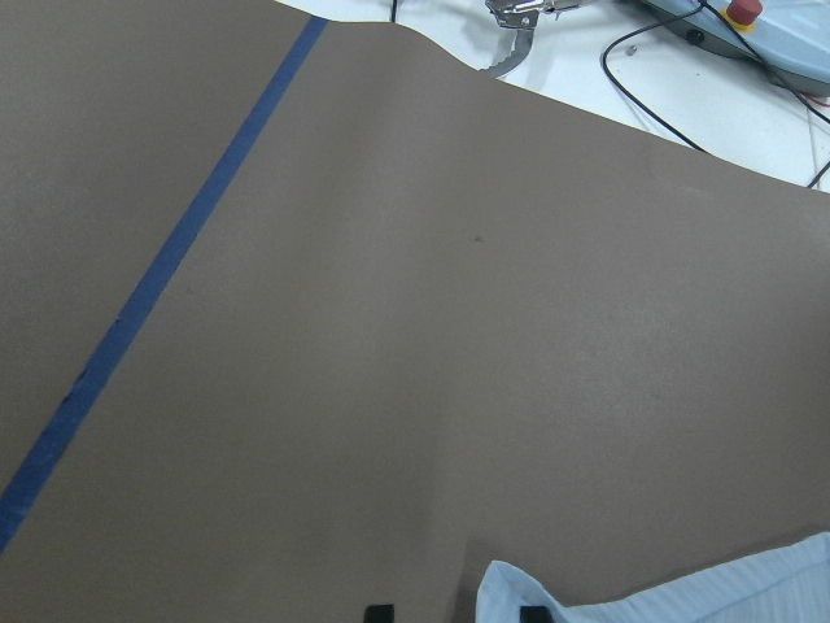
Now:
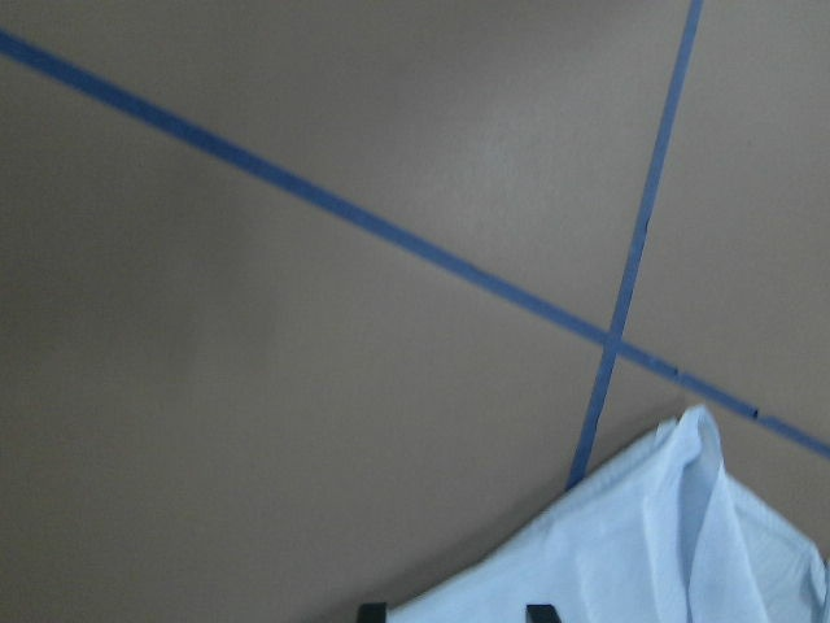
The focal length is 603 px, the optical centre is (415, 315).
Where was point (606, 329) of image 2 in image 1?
out of view
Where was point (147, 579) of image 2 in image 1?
out of view
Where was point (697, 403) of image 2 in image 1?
out of view
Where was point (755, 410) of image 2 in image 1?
out of view
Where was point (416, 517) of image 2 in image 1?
out of view
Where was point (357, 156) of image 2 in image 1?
out of view
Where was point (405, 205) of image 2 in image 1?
out of view
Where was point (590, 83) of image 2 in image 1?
out of view
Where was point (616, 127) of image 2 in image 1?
out of view
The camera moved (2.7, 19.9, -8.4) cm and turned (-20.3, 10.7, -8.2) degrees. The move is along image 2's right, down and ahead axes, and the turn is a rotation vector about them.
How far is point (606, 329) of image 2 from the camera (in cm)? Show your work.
In image 1: out of view, so can't triangulate
Estimated depth ≈ 35.0 cm
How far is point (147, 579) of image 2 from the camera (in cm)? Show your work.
In image 1: out of view, so can't triangulate
Estimated depth ≈ 24.0 cm
